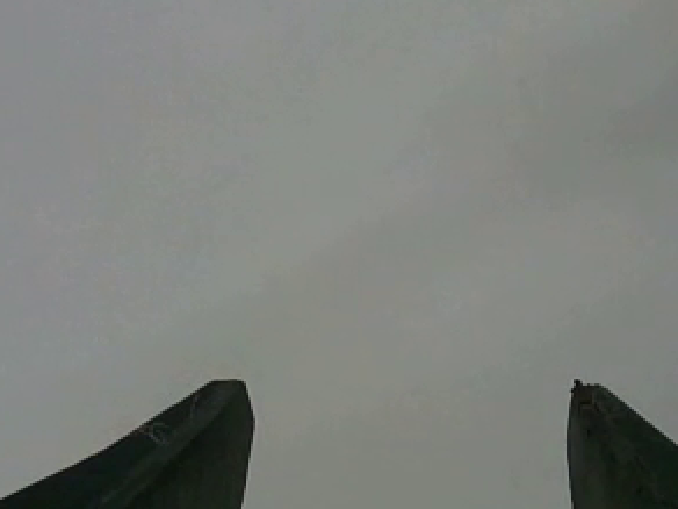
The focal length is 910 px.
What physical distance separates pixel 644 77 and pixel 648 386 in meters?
0.096

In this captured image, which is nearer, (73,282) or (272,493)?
(272,493)

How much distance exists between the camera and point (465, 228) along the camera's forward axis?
28.0cm

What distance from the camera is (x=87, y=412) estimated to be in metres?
0.319

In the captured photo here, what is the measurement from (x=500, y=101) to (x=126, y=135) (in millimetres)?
148

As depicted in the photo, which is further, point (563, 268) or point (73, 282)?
point (73, 282)

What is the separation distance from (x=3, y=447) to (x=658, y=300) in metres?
0.229

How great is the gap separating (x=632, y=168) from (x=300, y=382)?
0.120 meters

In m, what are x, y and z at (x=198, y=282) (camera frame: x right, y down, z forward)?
(-0.047, 0.010, 0.318)

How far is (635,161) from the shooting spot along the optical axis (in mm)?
262

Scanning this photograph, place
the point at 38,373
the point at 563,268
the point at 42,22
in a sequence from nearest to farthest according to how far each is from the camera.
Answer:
the point at 563,268
the point at 38,373
the point at 42,22

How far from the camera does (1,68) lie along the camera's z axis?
406mm

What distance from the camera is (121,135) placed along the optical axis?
0.359m

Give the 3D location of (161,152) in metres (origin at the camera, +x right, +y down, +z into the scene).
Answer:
(-0.065, -0.037, 0.347)

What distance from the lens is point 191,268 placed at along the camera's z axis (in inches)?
12.64

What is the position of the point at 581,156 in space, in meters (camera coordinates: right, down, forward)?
(0.073, -0.030, 0.270)

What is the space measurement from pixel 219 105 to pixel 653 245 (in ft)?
0.555

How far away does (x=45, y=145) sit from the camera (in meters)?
0.376

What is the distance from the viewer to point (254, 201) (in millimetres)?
320

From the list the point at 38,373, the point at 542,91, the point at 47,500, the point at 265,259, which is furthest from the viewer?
the point at 38,373

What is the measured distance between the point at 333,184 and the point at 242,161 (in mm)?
39

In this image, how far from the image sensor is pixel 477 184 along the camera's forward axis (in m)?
0.283
